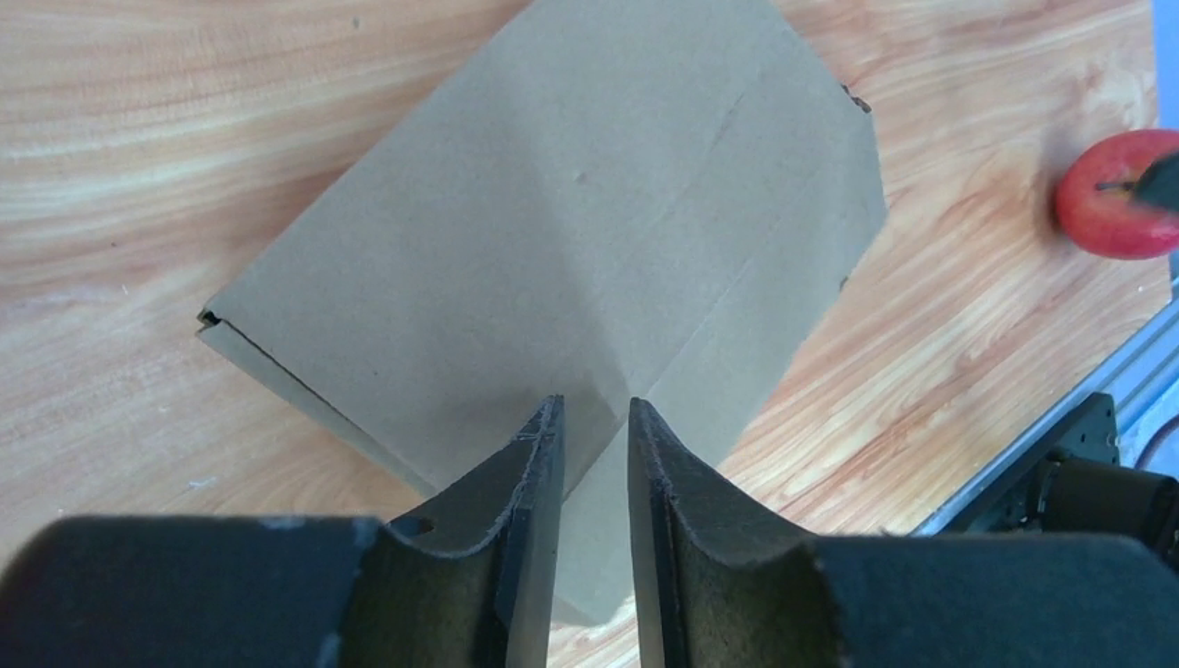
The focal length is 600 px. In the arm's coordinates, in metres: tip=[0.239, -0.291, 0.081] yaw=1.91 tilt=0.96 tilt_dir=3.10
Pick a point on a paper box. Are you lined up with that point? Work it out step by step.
Paper box: at (584, 251)
Spot straight below the gripper: (577, 405)
Error right in the image ≈ 0.003 m
Error up in the image ≈ 0.041 m
Image right, in the arm's axes = (cos(yaw), sin(yaw)) = (cos(1.91), sin(1.91)) = (-0.333, 0.943)
Image up, in the arm's axes = (-sin(yaw), cos(yaw)) = (-0.943, -0.333)
Move = error right · image right + error up · image up = 0.003 · (-0.333, 0.943) + 0.041 · (-0.943, -0.333) = (-0.040, -0.011) m
Goal = tip + move = (0.239, -0.291) + (-0.040, -0.011) = (0.199, -0.302) m
Distance to move = √((-0.040)² + (-0.011)²) = 0.041 m
Lined up (within 0.02 m)? 0.041 ≥ 0.02, so no
